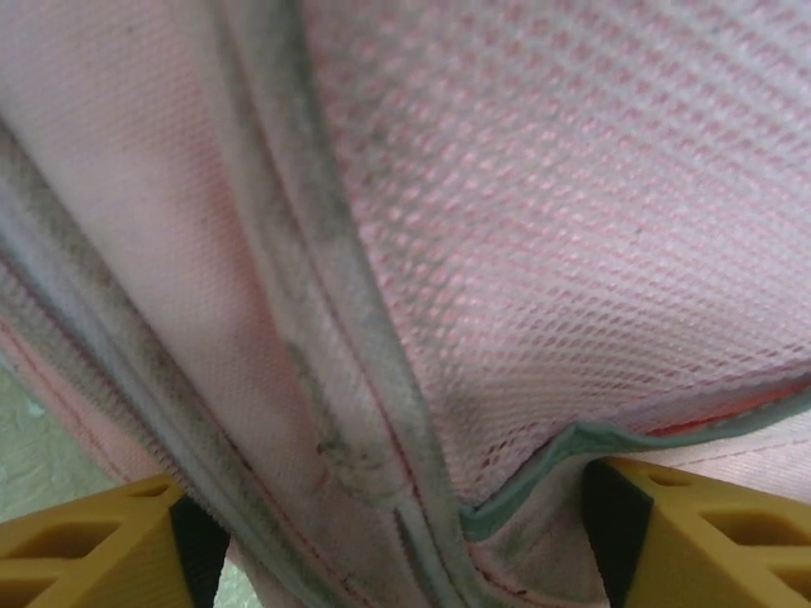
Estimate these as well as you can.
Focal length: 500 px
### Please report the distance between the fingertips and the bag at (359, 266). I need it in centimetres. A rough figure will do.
6cm.

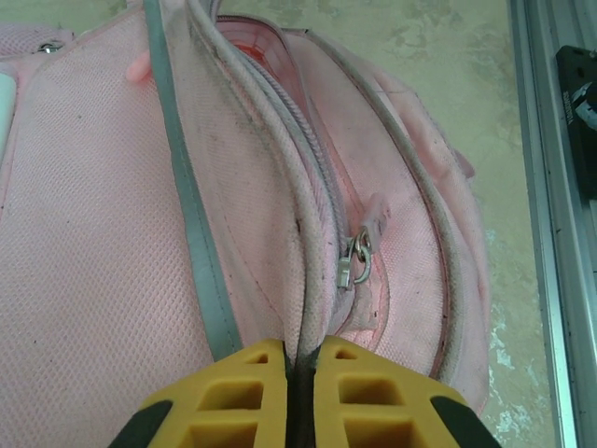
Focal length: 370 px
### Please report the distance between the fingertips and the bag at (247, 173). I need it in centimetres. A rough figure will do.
5cm.

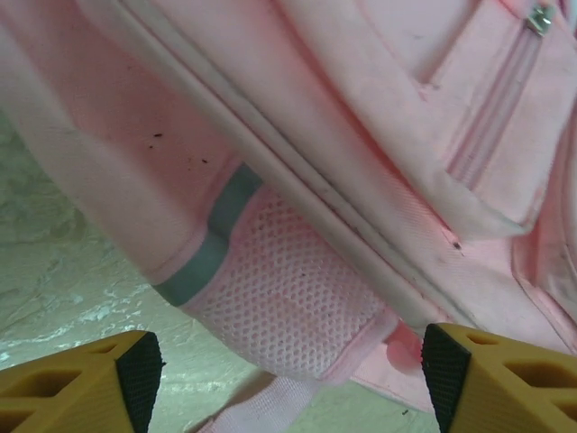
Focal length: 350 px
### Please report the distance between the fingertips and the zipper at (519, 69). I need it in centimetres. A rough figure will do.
12cm.

